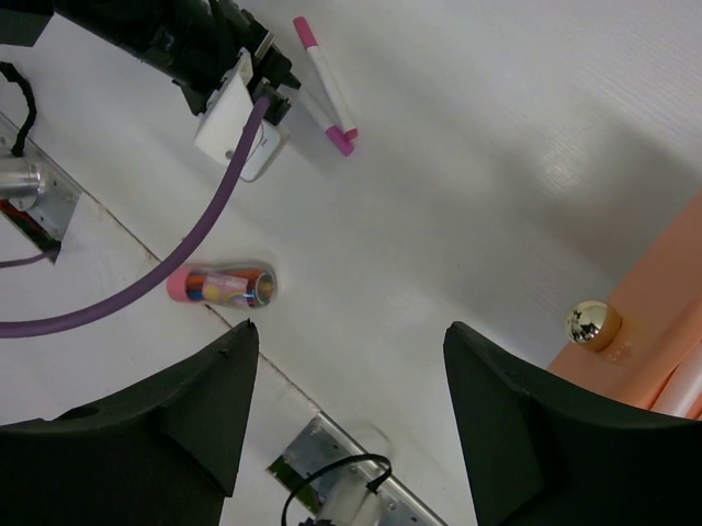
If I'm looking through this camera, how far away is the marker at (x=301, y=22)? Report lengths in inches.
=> 15.9
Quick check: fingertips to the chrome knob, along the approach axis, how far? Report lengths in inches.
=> 0.9
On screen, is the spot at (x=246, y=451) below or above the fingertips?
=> below
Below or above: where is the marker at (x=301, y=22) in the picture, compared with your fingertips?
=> above
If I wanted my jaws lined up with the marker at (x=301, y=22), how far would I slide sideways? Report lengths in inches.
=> 1.9 left
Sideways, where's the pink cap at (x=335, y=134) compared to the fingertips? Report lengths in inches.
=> 0.7 left
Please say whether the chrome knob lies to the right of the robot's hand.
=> yes
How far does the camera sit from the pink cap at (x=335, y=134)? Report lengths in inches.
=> 16.4
